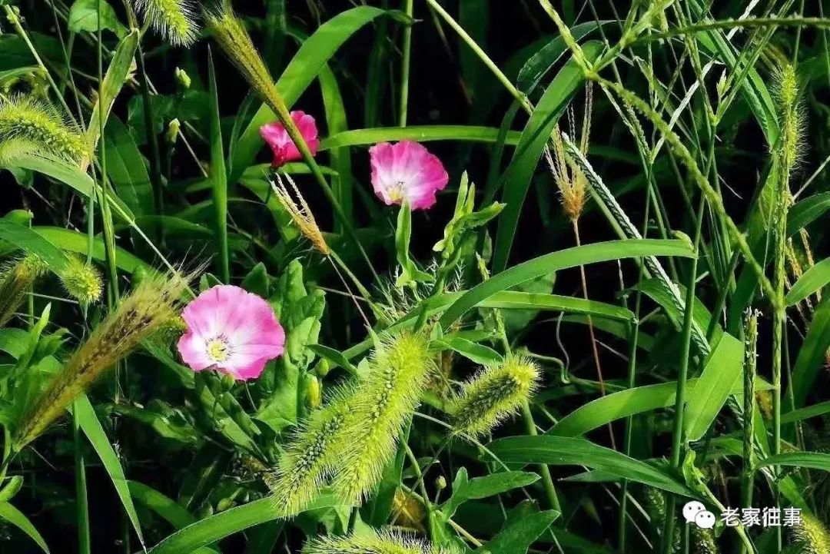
more distant of the pink flower @ (230, 333) / the green seed pod @ (380, 413): The pink flower
estimated 3D distance, the pink flower @ (230, 333) to the broad green leaf @ (562, 263): 12.8 centimetres
viewer distance to the broad green leaf @ (562, 263): 56.9 centimetres
distance to the spot at (728, 367) minus distance to the spot at (87, 367): 8.6 centimetres
camera-to-spot at (246, 427) distance: 57.1 centimetres
the spot at (400, 157) depth from viewpoint: 70.4 centimetres
